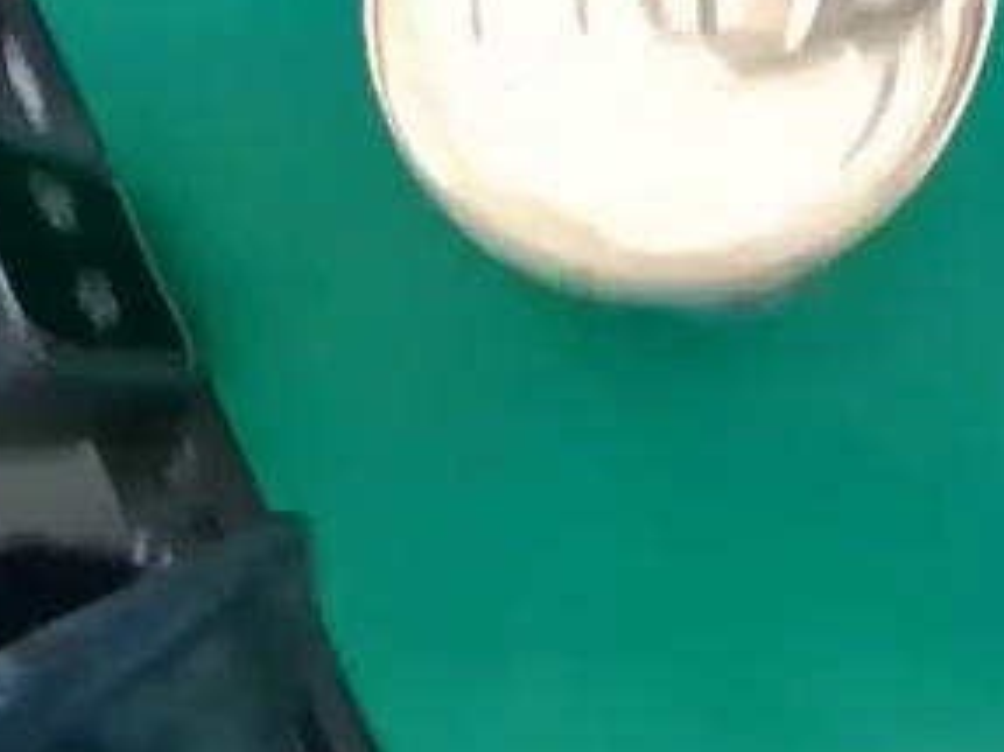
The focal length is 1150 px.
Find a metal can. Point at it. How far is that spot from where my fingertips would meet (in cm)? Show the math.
Where the fingertips would meet: pixel (724, 580), depth ≈ 10.9 cm
Metal can: pixel (680, 15), depth ≈ 16.2 cm
Forward = object depth - fingertip depth = 16.2 - 10.9 = 5.3 cm
Right of the fingertips ≈ -0.1 cm
Down from the fingertips ≈ -7.1 cm
Straight-line distance = √(forward² + right² + down²) = √(5.3² + (-0.1)² + (-7.1)²) = 8.9 cm
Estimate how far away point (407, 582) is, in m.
0.21
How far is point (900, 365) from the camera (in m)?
0.20
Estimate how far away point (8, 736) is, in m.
0.06
